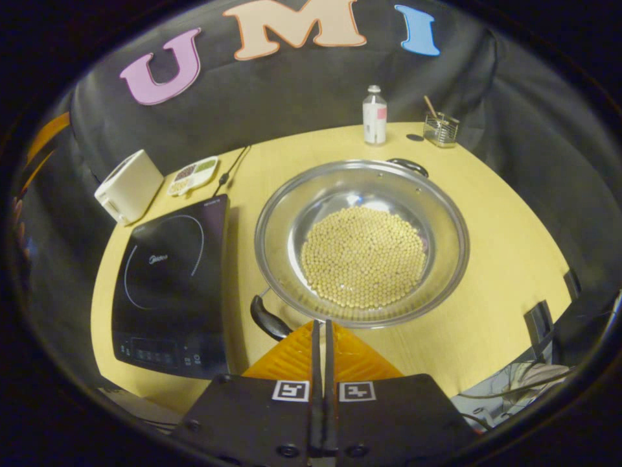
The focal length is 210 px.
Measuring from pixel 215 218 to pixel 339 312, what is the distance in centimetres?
26.3

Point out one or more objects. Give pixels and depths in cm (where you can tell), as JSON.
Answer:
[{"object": "yellow table", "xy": [490, 260], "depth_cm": 25.2}, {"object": "small bottle", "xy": [374, 117], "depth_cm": 42.6}, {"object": "wire holder", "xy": [440, 128]}, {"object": "white toaster", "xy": [128, 186]}, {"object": "black induction cooktop", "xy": [170, 285], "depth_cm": 25.8}, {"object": "wide steel pot", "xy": [361, 239], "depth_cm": 32.5}]

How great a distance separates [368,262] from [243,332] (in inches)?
8.63

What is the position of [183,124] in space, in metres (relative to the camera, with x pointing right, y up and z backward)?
(-0.390, 0.370, -0.456)

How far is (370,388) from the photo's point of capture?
5.8 centimetres

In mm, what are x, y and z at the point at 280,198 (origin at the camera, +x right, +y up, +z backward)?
(-47, 60, -310)

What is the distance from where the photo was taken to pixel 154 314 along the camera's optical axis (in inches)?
8.96

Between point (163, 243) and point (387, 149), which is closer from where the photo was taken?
point (163, 243)

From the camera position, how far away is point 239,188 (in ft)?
1.55

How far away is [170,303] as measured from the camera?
0.24 metres

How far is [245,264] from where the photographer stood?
13.10 inches

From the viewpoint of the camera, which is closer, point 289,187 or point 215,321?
point 215,321

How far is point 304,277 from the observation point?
29.8 centimetres

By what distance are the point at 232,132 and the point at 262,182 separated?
28.1cm

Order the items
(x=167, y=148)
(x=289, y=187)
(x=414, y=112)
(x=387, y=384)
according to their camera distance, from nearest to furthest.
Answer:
1. (x=387, y=384)
2. (x=289, y=187)
3. (x=167, y=148)
4. (x=414, y=112)

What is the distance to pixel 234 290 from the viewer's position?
303 mm

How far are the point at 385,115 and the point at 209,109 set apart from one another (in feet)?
1.64

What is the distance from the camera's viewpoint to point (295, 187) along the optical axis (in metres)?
0.32
